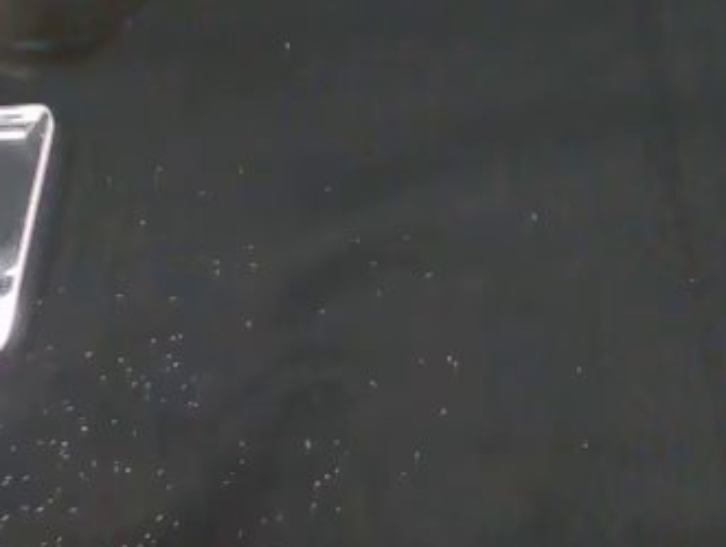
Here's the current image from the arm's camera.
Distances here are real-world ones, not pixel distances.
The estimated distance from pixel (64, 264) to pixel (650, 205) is 17.4 centimetres.
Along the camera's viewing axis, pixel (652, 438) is 34.3 centimetres out.
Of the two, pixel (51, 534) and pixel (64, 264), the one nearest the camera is pixel (51, 534).
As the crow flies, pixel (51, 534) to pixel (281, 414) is 6.6 centimetres.
